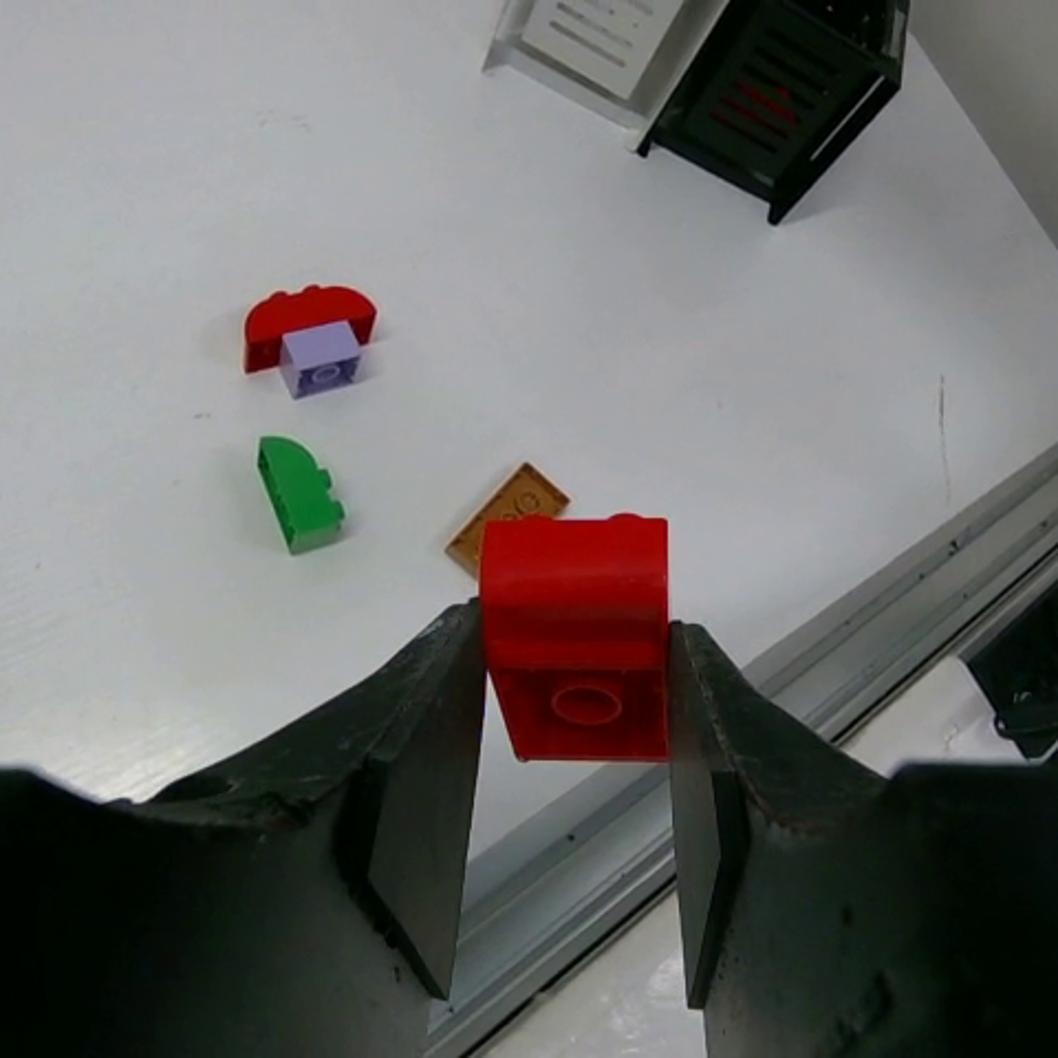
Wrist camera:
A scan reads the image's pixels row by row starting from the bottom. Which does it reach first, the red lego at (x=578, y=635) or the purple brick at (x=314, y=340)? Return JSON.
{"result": "the red lego"}
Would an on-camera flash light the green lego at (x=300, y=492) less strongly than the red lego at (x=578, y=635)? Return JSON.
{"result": "yes"}
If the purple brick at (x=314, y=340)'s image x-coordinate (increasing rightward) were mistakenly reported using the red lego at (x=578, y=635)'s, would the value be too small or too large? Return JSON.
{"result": "too large"}
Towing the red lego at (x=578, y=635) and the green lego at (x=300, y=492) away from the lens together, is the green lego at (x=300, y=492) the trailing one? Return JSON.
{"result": "no"}
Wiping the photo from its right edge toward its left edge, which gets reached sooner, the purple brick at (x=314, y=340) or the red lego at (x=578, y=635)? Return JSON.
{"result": "the red lego"}
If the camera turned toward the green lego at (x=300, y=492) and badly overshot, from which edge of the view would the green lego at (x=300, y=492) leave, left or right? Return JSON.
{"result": "right"}
